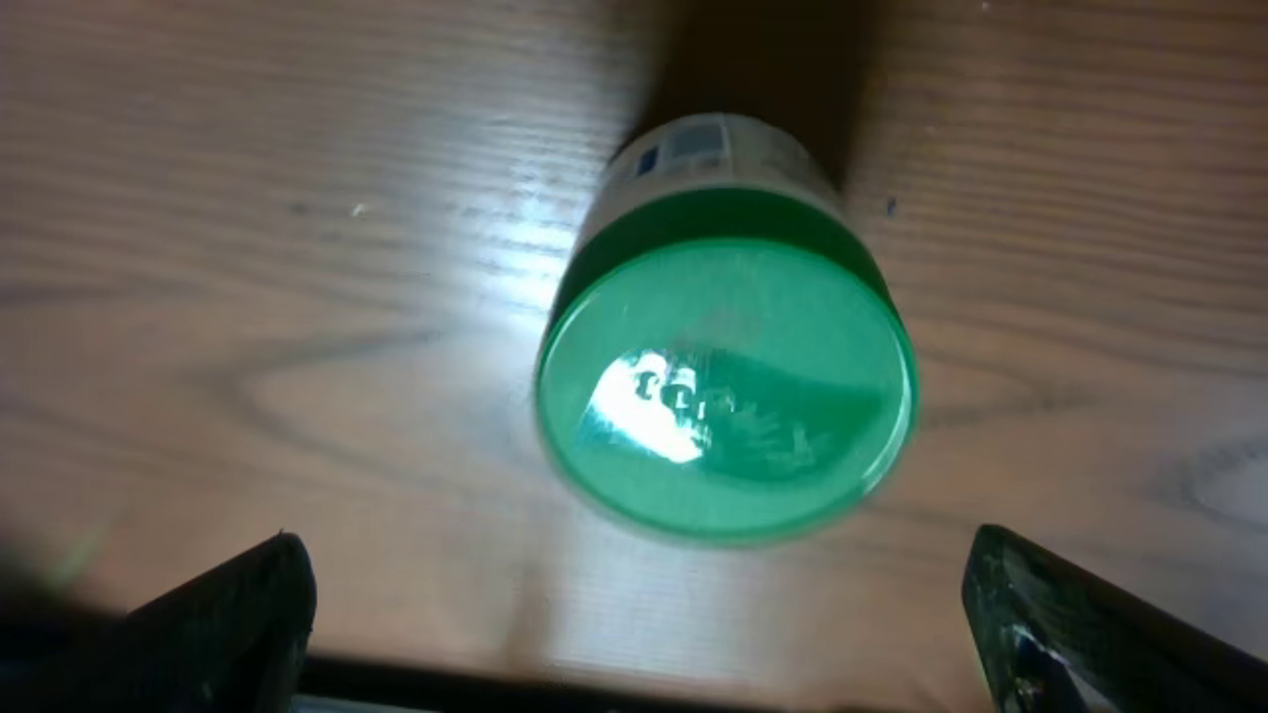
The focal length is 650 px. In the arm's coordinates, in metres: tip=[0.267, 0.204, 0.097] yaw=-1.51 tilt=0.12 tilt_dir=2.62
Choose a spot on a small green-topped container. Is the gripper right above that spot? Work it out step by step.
Small green-topped container: pixel (728, 387)
Where the gripper would land: (637, 474)
Gap right in the picture ~ 0.014 m
Gap up in the picture ~ 0.019 m
Picture right, in the arm's axes = (cos(yaw), sin(yaw)) = (cos(-1.51), sin(-1.51)) = (0.061, -0.998)
Picture up, in the arm's axes = (-sin(yaw), cos(yaw)) = (0.998, 0.061)
Move = gap right * picture right + gap up * picture up = 0.014 * (0.061, -0.998) + 0.019 * (0.998, 0.061) = (0.020, -0.013) m
Target = tip + move = (0.267, 0.204) + (0.020, -0.013) = (0.287, 0.191) m
Distance to move = sqrt(0.020**2 + (-0.013)**2) = 0.024 m
Lined up (within 0.02 m)? 0.024 >= 0.02, so no
